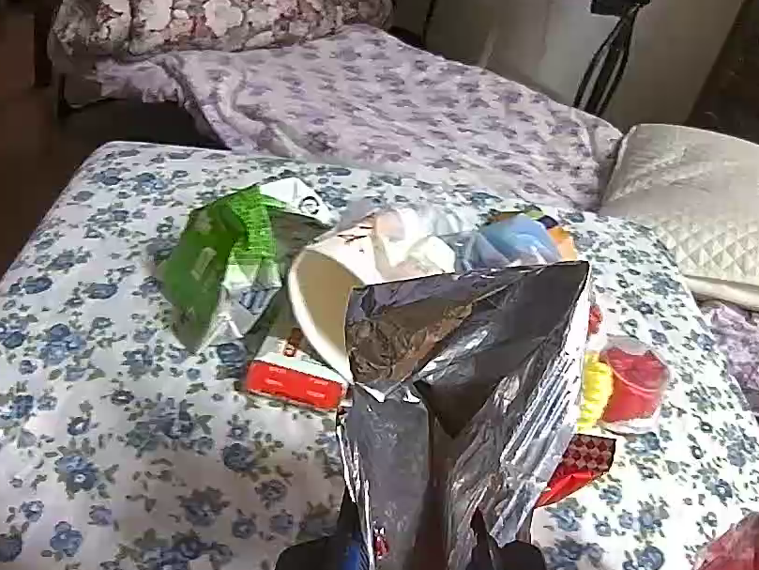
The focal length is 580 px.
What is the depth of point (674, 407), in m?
0.34
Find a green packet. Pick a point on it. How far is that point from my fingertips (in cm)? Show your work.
Where the fingertips would meet: pixel (412, 503), depth: about 13.1 cm
Green packet: pixel (236, 248), depth: about 24.0 cm
Forward = object depth - fingertip depth = 24.0 - 13.1 = 10.9 cm
Right of the fingertips: about -7.7 cm
Down from the fingertips: about -8.0 cm
Distance = sqrt(forward^2 + right^2 + down^2) = sqrt(10.9^2 + (-7.7)^2 + (-8.0)^2) = 15.6 cm
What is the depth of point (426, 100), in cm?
116.4
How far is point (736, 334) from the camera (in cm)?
57.7
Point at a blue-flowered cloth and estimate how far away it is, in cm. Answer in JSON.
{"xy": [85, 472], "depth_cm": 21.7}
